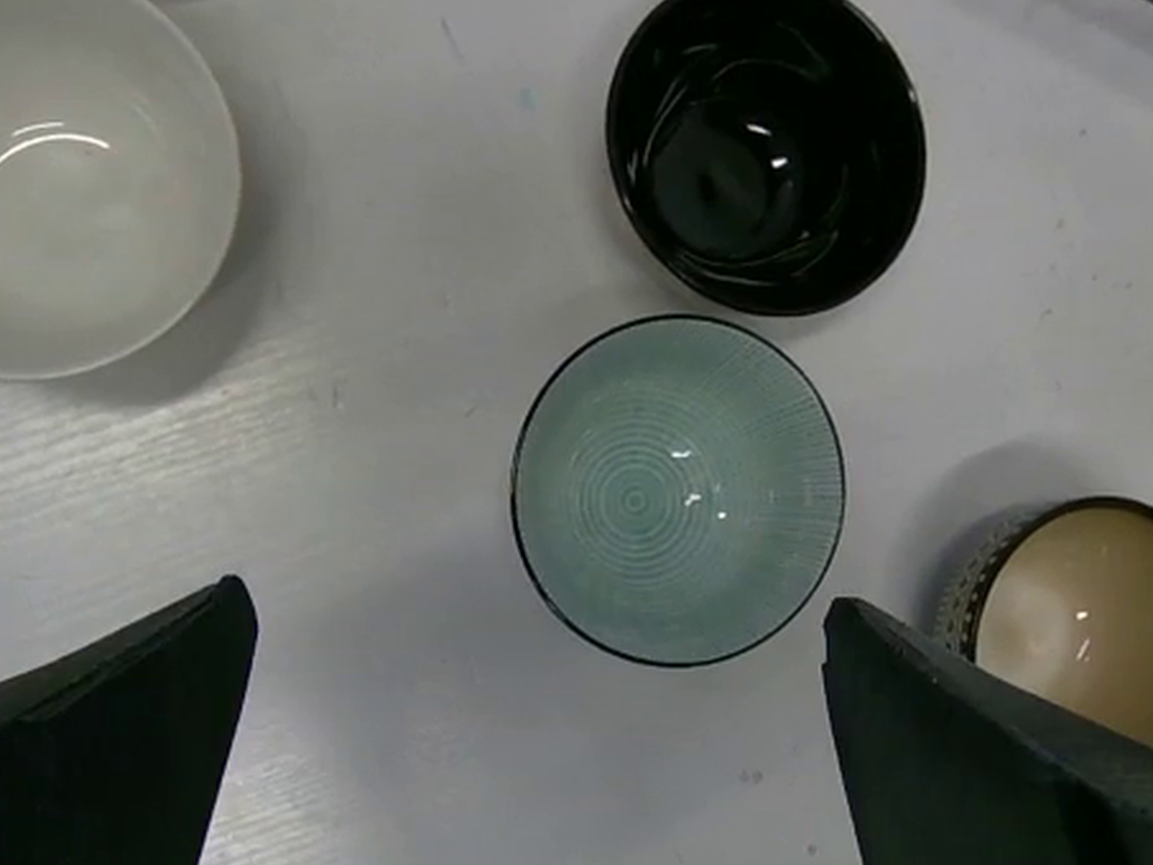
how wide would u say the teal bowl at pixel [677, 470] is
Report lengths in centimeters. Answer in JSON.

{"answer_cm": 11.1}

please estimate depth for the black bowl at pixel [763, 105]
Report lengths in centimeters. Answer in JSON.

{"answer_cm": 36.2}

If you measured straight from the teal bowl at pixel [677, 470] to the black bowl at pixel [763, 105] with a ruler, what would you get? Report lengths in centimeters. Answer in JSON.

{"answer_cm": 13.7}

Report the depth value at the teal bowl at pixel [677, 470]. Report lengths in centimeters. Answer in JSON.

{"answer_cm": 35.9}

